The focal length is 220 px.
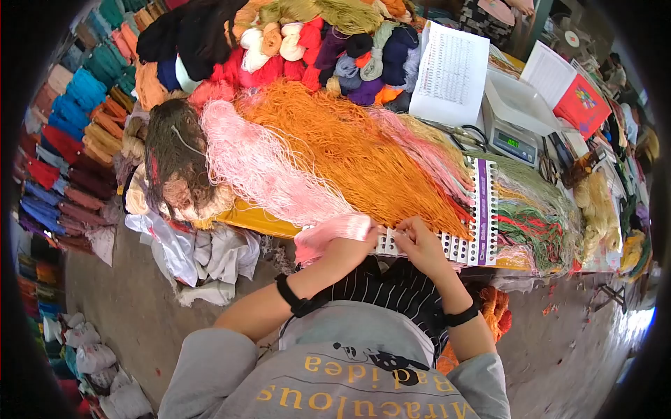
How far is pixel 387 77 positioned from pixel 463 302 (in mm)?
514

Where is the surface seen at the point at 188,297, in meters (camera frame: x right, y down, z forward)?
(-0.813, 0.462, 0.890)

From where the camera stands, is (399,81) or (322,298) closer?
(322,298)

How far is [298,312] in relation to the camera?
34.6 cm

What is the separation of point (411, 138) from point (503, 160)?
278 millimetres

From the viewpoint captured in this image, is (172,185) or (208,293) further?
(208,293)

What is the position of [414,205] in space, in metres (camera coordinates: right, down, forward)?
(0.154, -0.014, 0.419)

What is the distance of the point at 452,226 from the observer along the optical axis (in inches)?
15.81

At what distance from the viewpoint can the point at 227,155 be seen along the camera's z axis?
466 millimetres

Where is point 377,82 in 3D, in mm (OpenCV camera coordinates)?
(97, -323, 459)

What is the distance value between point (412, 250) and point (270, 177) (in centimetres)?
34.9

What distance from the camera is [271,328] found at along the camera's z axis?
0.304m

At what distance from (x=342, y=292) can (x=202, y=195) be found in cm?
41.2

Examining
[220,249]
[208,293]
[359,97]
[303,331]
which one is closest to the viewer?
[303,331]

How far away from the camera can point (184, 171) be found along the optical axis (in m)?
0.414

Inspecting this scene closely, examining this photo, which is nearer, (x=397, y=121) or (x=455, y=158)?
(x=455, y=158)

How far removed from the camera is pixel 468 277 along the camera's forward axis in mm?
886

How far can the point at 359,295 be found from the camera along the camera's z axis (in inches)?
18.23

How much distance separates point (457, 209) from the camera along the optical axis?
1.334 feet

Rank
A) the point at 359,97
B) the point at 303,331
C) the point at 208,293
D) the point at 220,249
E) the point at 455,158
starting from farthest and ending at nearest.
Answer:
the point at 208,293 → the point at 220,249 → the point at 359,97 → the point at 455,158 → the point at 303,331

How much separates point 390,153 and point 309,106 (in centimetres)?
22.2

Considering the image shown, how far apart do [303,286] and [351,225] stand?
12.7cm

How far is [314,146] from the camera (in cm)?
47.7
